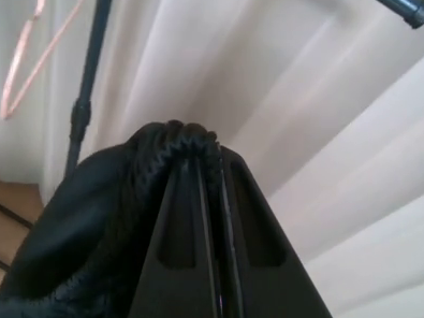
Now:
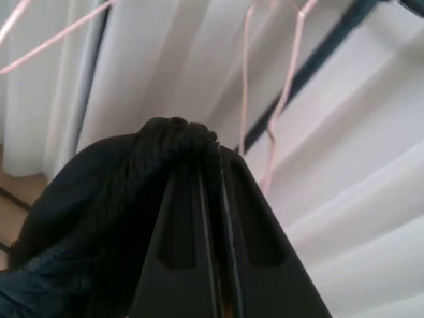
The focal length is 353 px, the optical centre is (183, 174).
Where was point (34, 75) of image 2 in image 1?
out of view
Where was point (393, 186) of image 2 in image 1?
[282, 126]
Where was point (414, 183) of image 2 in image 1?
[299, 120]
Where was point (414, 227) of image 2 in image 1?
[306, 168]
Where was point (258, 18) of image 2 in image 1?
out of view
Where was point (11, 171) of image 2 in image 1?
out of view
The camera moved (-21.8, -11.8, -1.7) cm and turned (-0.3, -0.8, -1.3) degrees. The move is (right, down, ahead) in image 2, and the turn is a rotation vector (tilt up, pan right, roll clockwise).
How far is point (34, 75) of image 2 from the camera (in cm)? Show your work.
Match in image 1: out of view, so can't triangulate
Depth ≈ 93.4 cm
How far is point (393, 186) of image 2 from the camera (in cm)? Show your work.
Match in image 1: (282, 126)
Lens distortion: small
Corrected for the turn = (282, 126) rotated by (0.3, 0.8, 1.3) degrees = (289, 126)
Parallax in x = 289 − 393 = -104 px
Pixels from centre = 289 − 183 = 106 px
Depth = (focal length × move right − pixels from centre × move ahead) / parallax = (353 × (-21.8) − 106 × (-1.7)) / (-104) = (-7695.4 − (-180.2)) / (-104) = -7515.2 / (-104) = 72.3 cm
